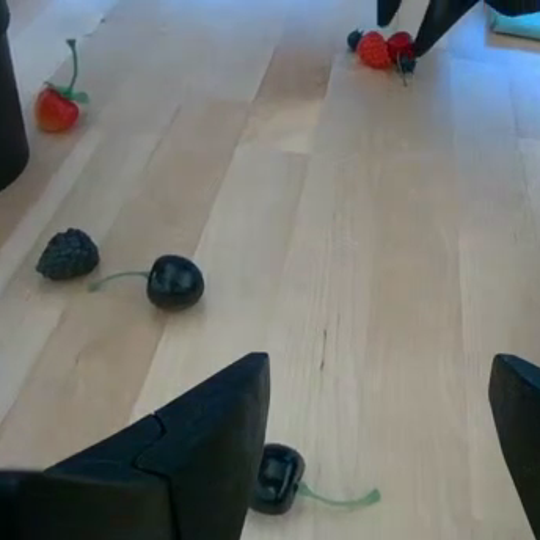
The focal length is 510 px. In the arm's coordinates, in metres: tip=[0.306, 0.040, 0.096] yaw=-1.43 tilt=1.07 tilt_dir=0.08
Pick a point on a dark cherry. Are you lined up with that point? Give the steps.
Dark cherry: at (278, 474)
Where the gripper would land if lowered straight down: (338, 523)
Error right in the image ≈ -0.023 m
Error up in the image ≈ 0.010 m
Image right, in the arm's axes = (cos(yaw), sin(yaw)) = (cos(-1.43), sin(-1.43)) = (0.140, -0.990)
Image up, in the arm's axes = (-sin(yaw), cos(yaw)) = (0.990, 0.140)
Move = error right · image right + error up · image up = -0.023 · (0.140, -0.990) + 0.010 · (0.990, 0.140) = (0.007, 0.024) m
Target = tip + move = (0.306, 0.040) + (0.007, 0.024) = (0.313, 0.064) m
Distance to move = √(0.007² + 0.024²) = 0.025 m
Lined up (within 0.02 m)? 0.025 ≥ 0.02, so no
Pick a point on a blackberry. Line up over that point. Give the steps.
Blackberry: at (68, 253)
Where the gripper would land if lowered straight down: (338, 523)
Error right in the image ≈ -0.127 m
Error up in the image ≈ 0.108 m
Image right, in the arm's axes = (cos(yaw), sin(yaw)) = (cos(-1.43), sin(-1.43)) = (0.140, -0.990)
Image up, in the arm's axes = (-sin(yaw), cos(yaw)) = (0.990, 0.140)
Move = error right · image right + error up · image up = -0.127 · (0.140, -0.990) + 0.108 · (0.990, 0.140) = (0.089, 0.141) m
Target = tip + move = (0.306, 0.040) + (0.089, 0.141) = (0.395, 0.181) m
Distance to move = √(0.089² + 0.141²) = 0.167 m
Already lined up (within 0.02 m)? 0.167 ≥ 0.02, so no
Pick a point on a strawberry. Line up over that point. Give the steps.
Strawberry: at (58, 107)
Where the gripper would land if lowered straight down: (338, 523)
Error right in the image ≈ -0.171 m
Error up in the image ≈ 0.222 m
Image right, in the arm's axes = (cos(yaw), sin(yaw)) = (cos(-1.43), sin(-1.43)) = (0.140, -0.990)
Image up, in the arm's axes = (-sin(yaw), cos(yaw)) = (0.990, 0.140)
Move = error right · image right + error up · image up = -0.171 · (0.140, -0.990) + 0.222 · (0.990, 0.140) = (0.196, 0.200) m
Target = tip + move = (0.306, 0.040) + (0.196, 0.200) = (0.502, 0.240) m
Distance to move = √(0.196² + 0.200²) = 0.280 m
Already lined up (within 0.02 m)? 0.280 ≥ 0.02, so no
